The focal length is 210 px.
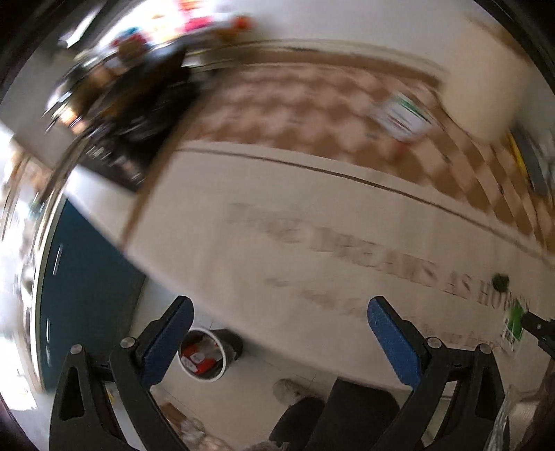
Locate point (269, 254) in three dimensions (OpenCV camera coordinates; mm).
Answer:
(-10, 24, 241)

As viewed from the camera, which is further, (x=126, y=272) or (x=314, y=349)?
(x=126, y=272)

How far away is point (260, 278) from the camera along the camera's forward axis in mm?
236

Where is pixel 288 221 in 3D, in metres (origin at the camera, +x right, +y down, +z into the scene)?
(0.012, -0.014, 0.246)

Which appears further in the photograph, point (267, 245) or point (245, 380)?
point (245, 380)

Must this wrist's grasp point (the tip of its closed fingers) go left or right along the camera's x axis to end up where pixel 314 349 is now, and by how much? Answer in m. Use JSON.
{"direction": "right", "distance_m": 0.039}

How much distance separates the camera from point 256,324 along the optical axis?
0.221 metres

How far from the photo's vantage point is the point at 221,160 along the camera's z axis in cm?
30.7

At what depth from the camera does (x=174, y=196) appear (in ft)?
1.009

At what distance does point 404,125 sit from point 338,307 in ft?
0.943

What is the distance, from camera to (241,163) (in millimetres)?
295

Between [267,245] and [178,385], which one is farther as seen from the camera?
[178,385]

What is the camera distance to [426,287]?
0.184m

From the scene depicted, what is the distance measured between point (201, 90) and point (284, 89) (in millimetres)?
221

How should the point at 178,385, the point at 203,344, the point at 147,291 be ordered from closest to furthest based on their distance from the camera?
the point at 203,344, the point at 178,385, the point at 147,291

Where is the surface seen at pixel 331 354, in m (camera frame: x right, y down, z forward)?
(0.056, 0.128, 0.192)

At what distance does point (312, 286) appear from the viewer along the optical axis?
0.715ft

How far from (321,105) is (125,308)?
1.511 m

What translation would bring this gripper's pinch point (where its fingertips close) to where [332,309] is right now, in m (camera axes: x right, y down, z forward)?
(0.056, 0.044, 0.074)

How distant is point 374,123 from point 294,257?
0.776ft

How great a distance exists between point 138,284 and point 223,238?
1298 mm

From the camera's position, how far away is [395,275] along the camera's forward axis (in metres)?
0.198

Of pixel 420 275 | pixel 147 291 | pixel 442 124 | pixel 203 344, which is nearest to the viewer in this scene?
pixel 420 275

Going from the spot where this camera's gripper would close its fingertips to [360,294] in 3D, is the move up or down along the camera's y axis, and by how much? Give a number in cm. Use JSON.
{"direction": "down", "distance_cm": 2.9}

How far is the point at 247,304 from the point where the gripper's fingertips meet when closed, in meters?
0.115

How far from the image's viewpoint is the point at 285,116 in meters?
0.309

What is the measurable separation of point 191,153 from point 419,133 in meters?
0.382
